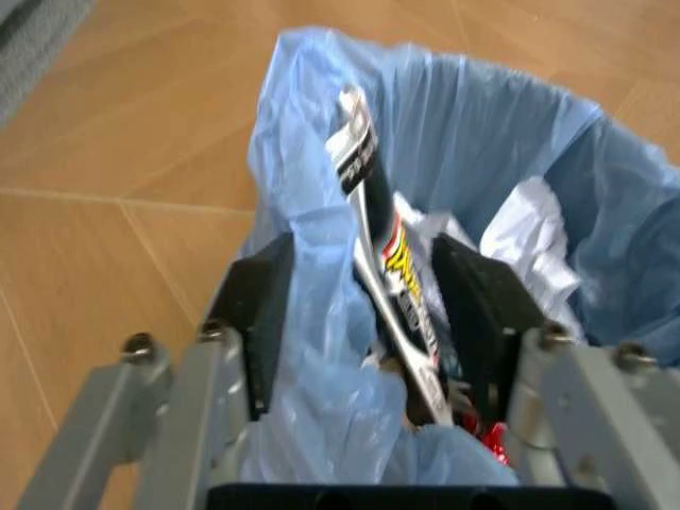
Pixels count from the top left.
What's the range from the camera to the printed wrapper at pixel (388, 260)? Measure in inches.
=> Close to 8.3 in.
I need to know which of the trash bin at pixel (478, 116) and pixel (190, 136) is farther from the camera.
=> Pixel (190, 136) is further away.
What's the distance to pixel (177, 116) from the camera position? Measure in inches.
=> About 22.2 in.
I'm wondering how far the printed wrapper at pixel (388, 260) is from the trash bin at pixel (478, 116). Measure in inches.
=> Estimated: 4.6 in.
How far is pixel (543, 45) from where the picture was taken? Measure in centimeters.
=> 82.0 cm or so.
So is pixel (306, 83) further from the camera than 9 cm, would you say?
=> yep
